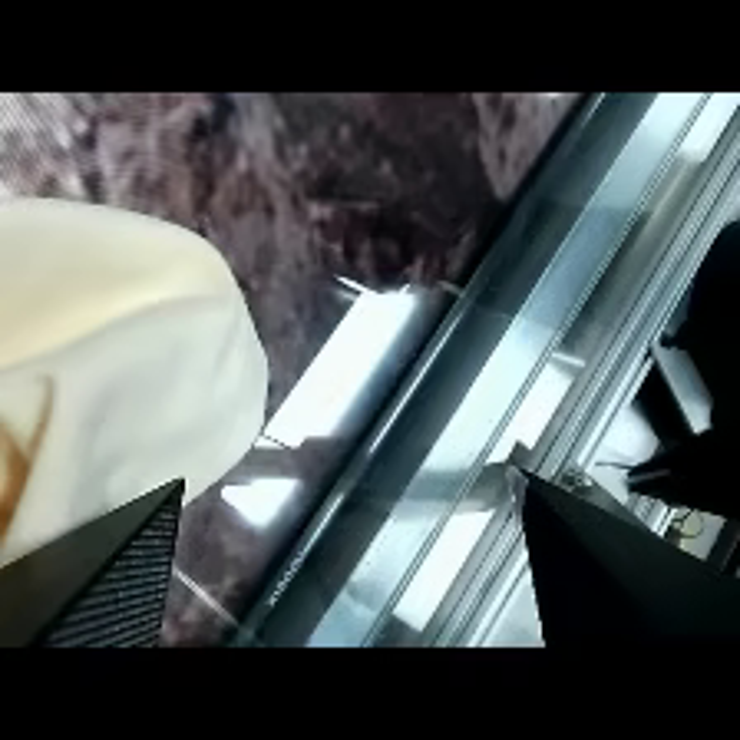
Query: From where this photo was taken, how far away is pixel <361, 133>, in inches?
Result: 13.4 in
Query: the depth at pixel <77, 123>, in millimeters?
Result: 262 mm
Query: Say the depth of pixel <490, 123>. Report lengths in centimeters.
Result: 39.1 cm
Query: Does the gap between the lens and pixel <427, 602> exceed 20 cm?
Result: Yes
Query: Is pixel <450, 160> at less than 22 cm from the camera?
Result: No
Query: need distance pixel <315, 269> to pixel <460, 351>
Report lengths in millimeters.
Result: 108 mm
